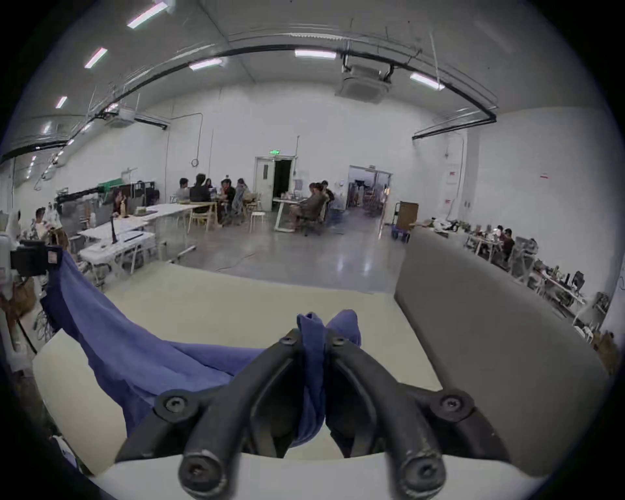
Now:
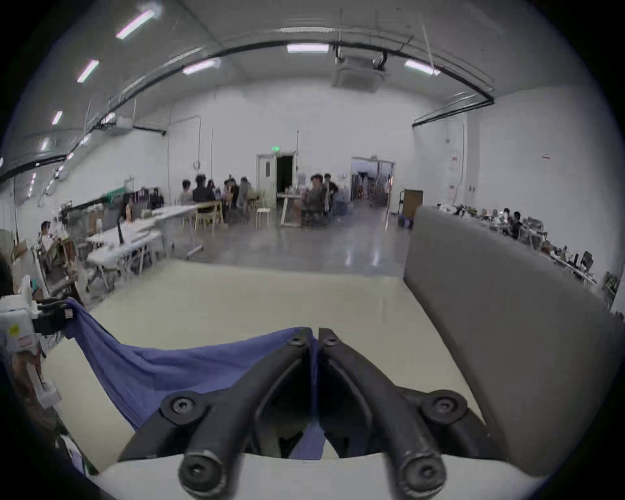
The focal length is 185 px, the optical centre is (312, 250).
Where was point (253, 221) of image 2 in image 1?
[247, 224]
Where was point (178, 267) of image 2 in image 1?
[170, 269]
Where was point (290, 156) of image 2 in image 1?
[289, 161]
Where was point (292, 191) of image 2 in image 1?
[288, 196]
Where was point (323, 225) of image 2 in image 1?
[317, 232]
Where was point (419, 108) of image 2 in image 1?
[421, 121]
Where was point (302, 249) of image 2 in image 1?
[294, 256]
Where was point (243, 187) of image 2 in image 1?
[239, 189]
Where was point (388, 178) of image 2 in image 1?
[384, 188]
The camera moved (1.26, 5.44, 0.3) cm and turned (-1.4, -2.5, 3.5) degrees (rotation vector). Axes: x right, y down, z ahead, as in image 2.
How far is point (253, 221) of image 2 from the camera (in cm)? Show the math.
Same point in image 1: (247, 224)
Lens distortion: small
Corrected for the turn = (247, 224) rotated by (1.4, 2.5, -3.5) degrees = (254, 224)
Disparity in y = 224 - 221 = 3 px, too small to triangulate
Depth by eye ~ 475.0 cm
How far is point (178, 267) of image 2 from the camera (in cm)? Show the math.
Same point in image 1: (170, 269)
Lens distortion: too large to triangulate
Depth by eye ~ 120.3 cm
